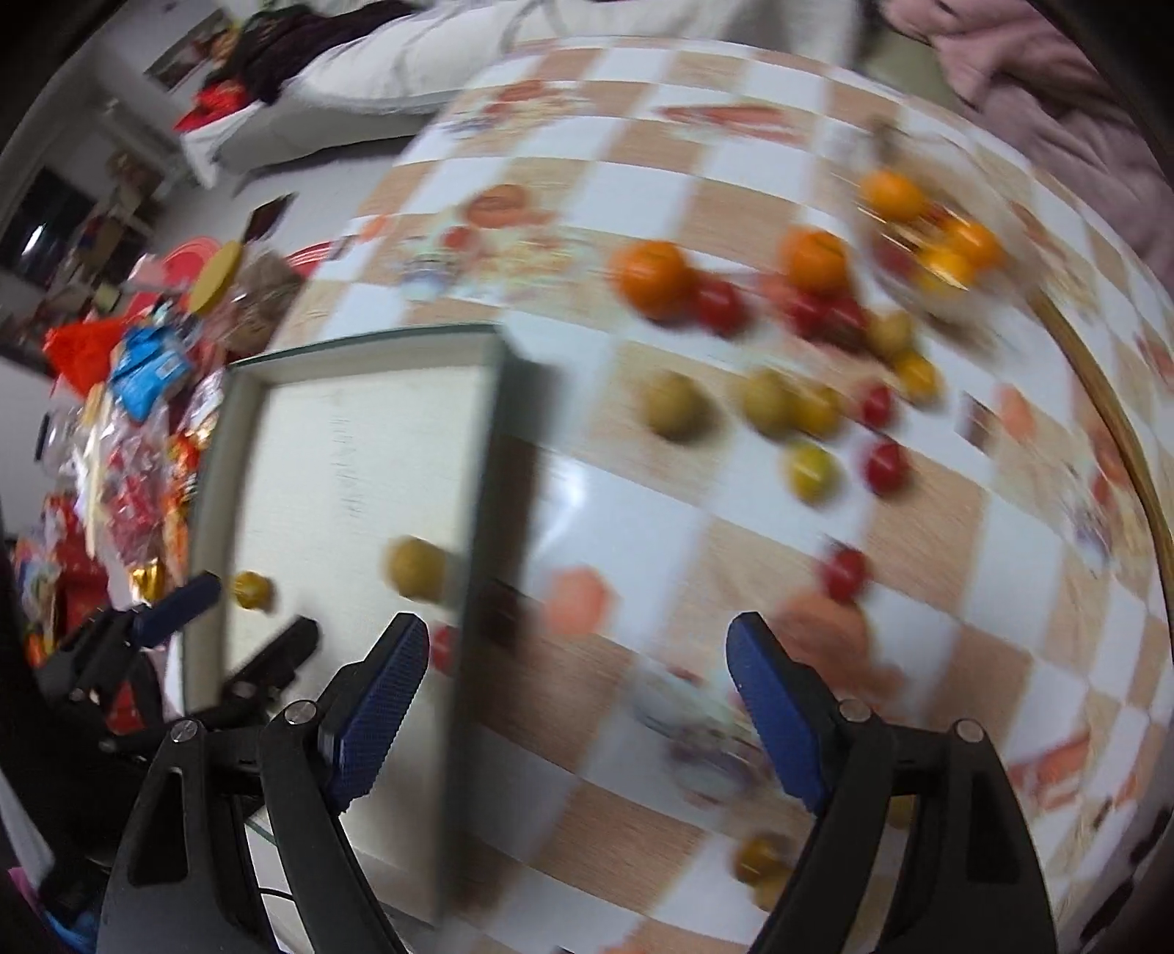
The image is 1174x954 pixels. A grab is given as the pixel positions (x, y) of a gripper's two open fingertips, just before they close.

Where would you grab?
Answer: [[261, 630], [262, 553]]

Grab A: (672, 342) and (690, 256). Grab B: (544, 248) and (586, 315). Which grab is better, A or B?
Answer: A

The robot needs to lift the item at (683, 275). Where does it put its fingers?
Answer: [[668, 357], [696, 246]]

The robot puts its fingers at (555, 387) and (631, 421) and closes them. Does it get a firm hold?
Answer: No

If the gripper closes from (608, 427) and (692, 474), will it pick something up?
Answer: No

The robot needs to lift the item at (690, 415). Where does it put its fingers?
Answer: [[632, 393], [712, 433]]

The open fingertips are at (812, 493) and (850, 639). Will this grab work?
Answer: No

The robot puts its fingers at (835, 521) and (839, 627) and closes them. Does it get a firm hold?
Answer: Yes

